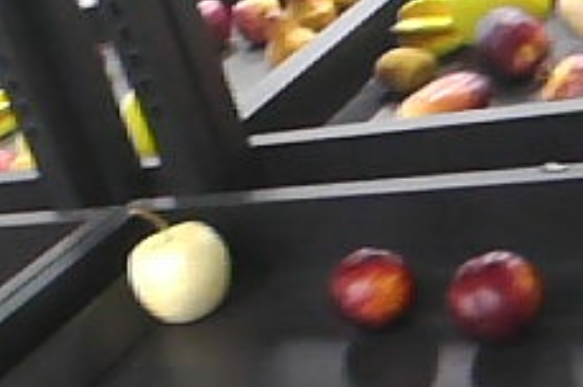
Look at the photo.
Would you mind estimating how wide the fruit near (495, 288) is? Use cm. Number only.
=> 6.4
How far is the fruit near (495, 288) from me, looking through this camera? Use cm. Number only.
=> 82.4
